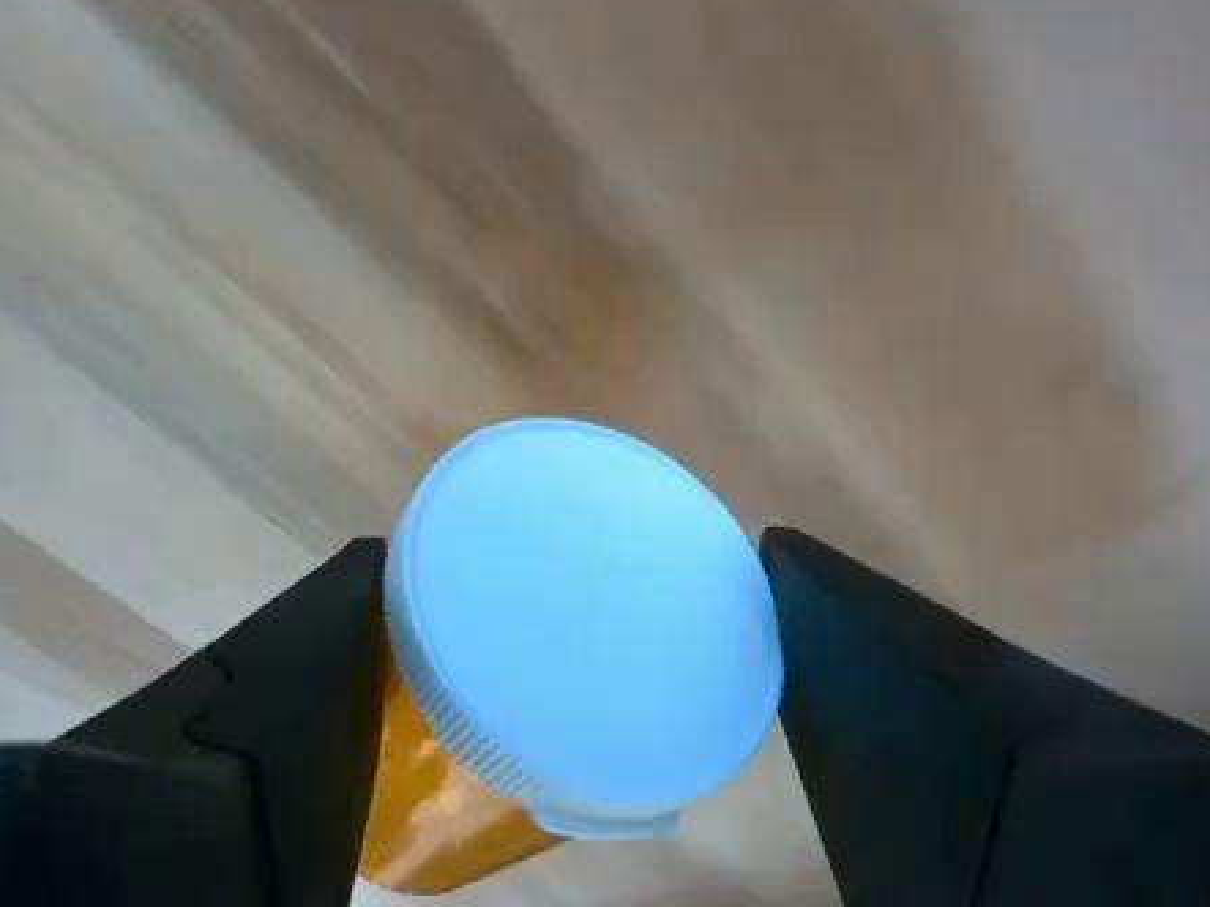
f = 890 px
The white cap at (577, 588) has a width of 4cm.
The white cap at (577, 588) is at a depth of 9cm.
